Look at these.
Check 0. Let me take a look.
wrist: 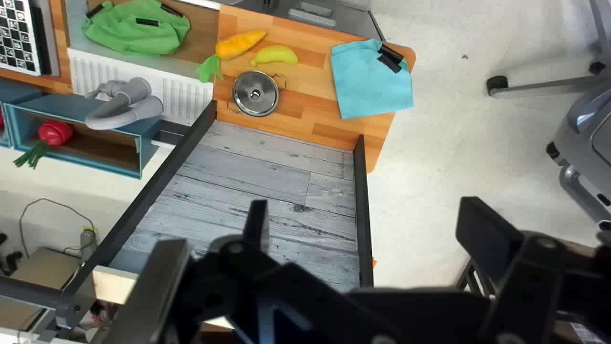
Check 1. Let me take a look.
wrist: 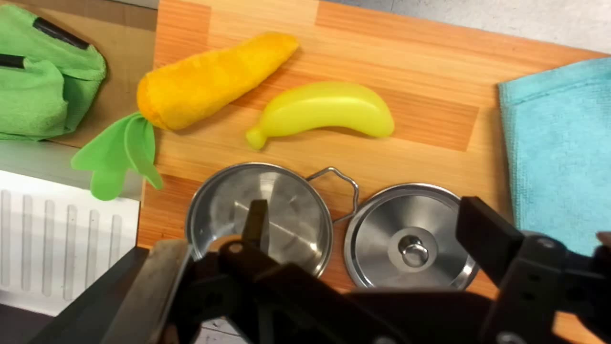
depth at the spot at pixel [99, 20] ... 12.9 in
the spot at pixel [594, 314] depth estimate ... 4.0 in
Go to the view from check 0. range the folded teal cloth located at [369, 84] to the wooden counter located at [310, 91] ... 5.0 in
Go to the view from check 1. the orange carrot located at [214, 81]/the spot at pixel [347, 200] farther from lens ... the spot at pixel [347, 200]
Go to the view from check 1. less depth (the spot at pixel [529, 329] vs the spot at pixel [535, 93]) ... the spot at pixel [529, 329]
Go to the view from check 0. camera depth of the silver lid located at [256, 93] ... 29.5 in
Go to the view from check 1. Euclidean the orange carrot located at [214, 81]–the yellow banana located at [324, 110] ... 2.8 in
